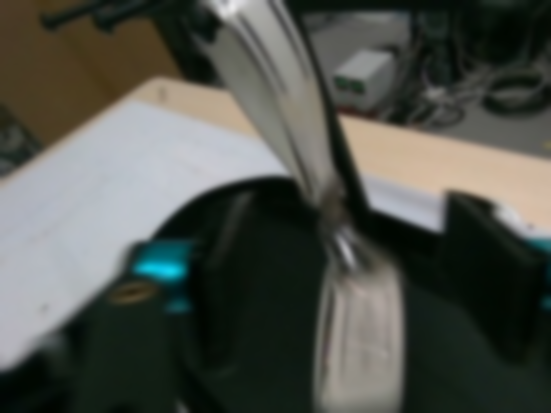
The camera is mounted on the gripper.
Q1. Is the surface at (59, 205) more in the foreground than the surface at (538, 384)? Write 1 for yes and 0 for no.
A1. 0

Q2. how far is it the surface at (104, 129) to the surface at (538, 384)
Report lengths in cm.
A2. Around 58.7 cm.

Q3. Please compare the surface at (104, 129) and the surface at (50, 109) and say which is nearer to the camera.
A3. The surface at (104, 129).

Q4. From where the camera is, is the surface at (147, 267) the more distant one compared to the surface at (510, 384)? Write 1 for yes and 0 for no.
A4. 0

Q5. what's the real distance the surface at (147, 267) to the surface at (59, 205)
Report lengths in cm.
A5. Around 43.9 cm.

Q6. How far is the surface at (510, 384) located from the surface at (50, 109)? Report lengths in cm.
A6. Around 204.1 cm.

